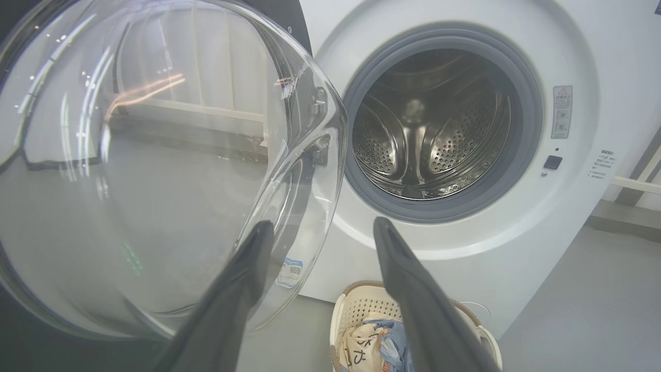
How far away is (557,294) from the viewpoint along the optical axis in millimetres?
789

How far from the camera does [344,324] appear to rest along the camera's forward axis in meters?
0.551

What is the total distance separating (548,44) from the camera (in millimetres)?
342

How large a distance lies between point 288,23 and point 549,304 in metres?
0.998

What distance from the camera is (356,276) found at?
0.593 meters

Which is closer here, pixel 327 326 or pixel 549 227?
pixel 549 227

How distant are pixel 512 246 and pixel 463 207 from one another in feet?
0.390

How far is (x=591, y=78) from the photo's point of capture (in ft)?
1.127

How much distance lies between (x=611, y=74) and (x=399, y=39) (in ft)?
0.976

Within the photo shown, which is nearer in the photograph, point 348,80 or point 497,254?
point 348,80

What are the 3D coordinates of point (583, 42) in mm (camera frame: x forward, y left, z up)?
(322, -340, 213)

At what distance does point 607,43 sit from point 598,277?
95.5 cm

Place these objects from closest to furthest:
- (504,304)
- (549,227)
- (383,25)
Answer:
(383,25)
(549,227)
(504,304)

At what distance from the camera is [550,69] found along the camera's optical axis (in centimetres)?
35.7

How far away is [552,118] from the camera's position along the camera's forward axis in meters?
0.386

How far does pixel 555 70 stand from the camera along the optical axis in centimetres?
35.6

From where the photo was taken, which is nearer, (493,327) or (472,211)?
(472,211)

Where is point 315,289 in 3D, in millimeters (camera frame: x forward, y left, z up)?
(644, 43, -229)

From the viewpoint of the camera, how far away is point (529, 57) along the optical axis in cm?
35.6

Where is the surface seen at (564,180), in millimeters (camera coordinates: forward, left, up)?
(418, -393, 33)

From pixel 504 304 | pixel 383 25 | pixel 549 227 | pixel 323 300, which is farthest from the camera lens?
pixel 323 300

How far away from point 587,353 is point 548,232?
0.457 metres

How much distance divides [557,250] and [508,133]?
9.84 inches
